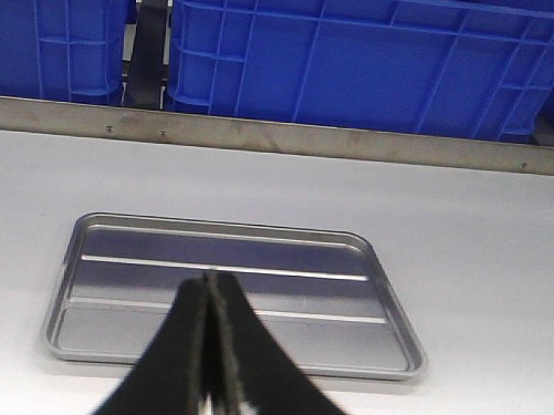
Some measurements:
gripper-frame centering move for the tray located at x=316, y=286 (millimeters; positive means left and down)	-82, 150
